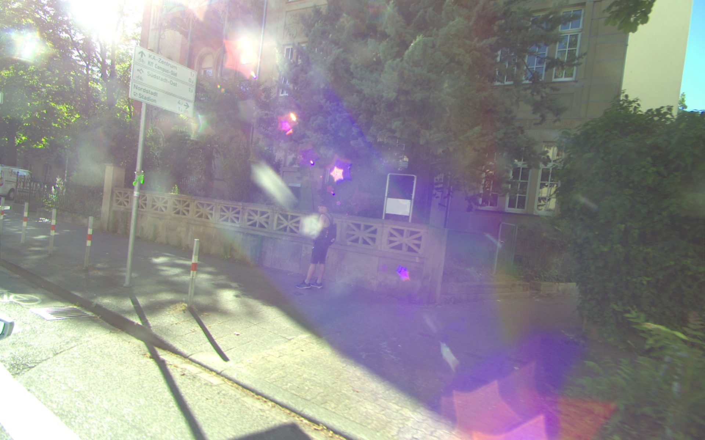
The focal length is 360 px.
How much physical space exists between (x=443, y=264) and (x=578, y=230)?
2.25 meters

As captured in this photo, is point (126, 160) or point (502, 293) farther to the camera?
point (126, 160)

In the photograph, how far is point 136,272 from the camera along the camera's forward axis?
21.9ft

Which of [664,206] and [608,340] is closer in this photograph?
[664,206]

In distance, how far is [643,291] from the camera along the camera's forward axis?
4887 millimetres

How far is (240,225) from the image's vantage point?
8.89 m

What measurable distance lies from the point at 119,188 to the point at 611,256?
41.3ft

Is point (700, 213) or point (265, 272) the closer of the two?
point (700, 213)

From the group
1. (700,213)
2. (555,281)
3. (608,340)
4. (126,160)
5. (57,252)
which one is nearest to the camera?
(700,213)

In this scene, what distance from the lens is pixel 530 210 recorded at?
11.3 meters

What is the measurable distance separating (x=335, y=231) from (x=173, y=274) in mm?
3147

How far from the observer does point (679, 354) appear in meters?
4.91

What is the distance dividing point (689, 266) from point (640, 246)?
1.73 ft

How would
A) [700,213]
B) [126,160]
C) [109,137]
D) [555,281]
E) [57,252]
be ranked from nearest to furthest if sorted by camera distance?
[700,213] < [57,252] < [555,281] < [109,137] < [126,160]

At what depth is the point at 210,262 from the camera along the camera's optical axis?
27.3ft

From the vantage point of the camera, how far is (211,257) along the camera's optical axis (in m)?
9.04

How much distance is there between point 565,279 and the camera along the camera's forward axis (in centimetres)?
1005

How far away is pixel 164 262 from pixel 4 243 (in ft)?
12.0

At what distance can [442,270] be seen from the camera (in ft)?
22.1

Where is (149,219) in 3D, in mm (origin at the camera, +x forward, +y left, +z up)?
(10447, 5909, 277)

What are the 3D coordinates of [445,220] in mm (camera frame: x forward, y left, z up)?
(12496, -3160, 321)

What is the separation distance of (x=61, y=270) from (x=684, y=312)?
9.61 meters

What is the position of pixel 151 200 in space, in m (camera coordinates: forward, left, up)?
(10.54, 5.90, 0.83)
